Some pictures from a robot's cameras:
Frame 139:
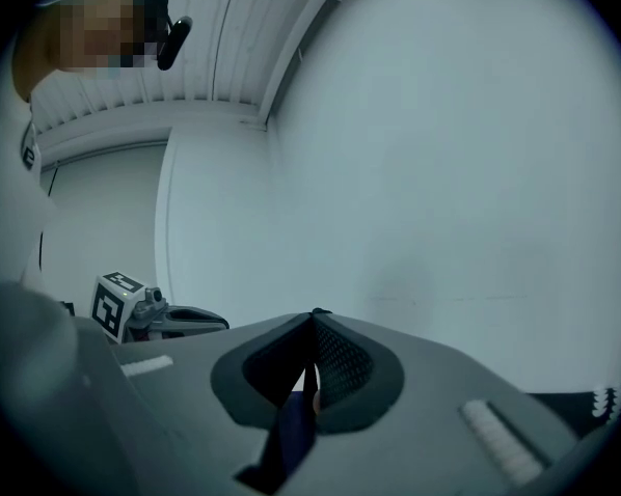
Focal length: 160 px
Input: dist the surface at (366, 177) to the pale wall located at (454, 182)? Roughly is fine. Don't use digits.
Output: Three hundred sixty-two millimetres
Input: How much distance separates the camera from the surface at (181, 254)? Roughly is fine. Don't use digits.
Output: One thousand one hundred ten millimetres
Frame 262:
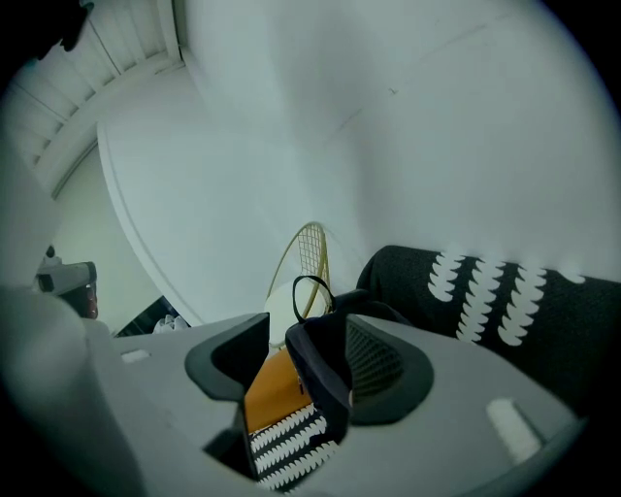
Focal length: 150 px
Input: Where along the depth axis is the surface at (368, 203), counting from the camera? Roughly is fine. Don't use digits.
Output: Three hundred twenty millimetres
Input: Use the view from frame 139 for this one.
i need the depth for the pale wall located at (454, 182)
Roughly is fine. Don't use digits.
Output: Three hundred thirty-eight millimetres
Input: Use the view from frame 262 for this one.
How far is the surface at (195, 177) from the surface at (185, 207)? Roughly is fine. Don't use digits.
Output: Two hundred fifty millimetres
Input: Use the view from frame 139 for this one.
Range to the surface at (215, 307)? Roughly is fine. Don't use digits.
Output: One thousand one hundred sixty-six millimetres
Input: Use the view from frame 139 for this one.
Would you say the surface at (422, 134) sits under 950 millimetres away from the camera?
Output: Yes
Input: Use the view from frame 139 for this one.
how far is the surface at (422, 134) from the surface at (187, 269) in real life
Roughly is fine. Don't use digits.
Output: One thousand six hundred seventy-eight millimetres
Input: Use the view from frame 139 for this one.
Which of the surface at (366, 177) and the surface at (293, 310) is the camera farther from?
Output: The surface at (293, 310)
